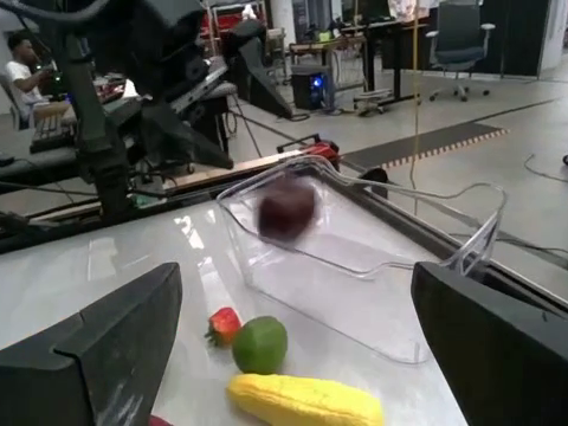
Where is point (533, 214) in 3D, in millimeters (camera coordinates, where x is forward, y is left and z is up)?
(2307, -1442, -11)

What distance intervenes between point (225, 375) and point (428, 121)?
177.00 inches

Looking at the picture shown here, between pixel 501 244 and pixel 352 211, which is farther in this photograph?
pixel 501 244

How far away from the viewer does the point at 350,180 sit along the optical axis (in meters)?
0.655

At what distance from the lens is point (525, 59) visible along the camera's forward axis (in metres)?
5.271

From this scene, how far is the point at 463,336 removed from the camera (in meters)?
0.085

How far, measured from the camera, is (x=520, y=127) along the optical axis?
12.384 ft

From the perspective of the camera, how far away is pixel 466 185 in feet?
9.077

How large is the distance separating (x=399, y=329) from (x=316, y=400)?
13.6 centimetres

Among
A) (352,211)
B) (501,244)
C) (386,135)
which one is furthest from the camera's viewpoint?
(386,135)

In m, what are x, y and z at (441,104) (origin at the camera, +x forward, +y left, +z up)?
(5.003, -1.998, 1.374)

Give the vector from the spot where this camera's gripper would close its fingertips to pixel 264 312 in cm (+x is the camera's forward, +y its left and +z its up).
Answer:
(29.5, 2.5, -8.6)

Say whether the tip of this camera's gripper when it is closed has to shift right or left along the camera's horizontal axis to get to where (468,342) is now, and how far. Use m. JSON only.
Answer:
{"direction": "right", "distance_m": 0.035}

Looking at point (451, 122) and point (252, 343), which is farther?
point (451, 122)

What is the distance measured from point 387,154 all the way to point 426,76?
3.298m

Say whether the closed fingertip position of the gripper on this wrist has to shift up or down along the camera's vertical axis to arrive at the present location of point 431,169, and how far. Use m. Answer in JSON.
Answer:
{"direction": "up", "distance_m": 0.357}

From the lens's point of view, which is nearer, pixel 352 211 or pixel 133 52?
pixel 133 52

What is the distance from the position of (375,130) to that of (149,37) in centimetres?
417.9

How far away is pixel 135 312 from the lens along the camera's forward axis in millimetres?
75

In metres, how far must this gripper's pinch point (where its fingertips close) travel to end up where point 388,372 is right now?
0.252

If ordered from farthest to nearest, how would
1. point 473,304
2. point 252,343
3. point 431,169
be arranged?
point 431,169 → point 252,343 → point 473,304

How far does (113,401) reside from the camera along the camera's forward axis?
6.7cm

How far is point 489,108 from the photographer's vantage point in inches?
178.24

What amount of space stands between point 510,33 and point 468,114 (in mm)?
1744

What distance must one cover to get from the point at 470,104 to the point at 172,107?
17.103 feet

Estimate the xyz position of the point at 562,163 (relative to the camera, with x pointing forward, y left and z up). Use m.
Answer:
(2.902, -2.021, 0.356)

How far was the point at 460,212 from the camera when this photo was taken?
241.1 cm
